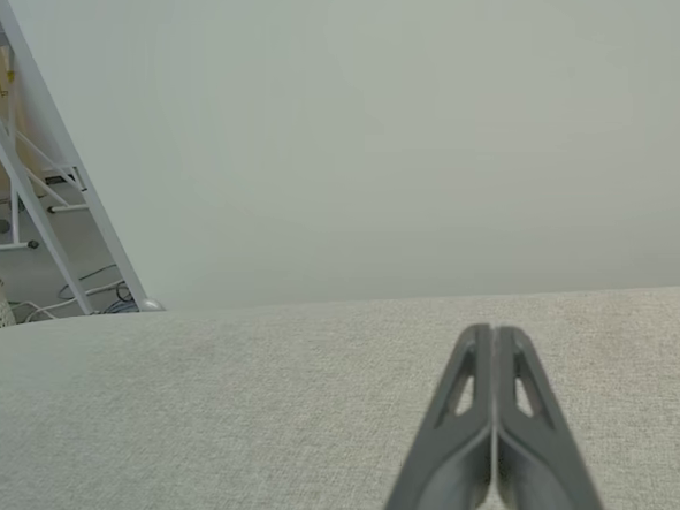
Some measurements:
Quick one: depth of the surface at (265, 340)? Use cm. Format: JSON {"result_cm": 47.1}
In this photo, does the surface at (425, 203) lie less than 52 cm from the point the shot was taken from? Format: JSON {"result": false}
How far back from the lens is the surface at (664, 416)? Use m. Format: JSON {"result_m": 0.264}
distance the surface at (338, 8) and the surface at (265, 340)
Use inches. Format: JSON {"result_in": 14.2}
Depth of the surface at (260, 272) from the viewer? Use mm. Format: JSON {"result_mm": 839}
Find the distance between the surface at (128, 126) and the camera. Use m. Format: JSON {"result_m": 0.811}
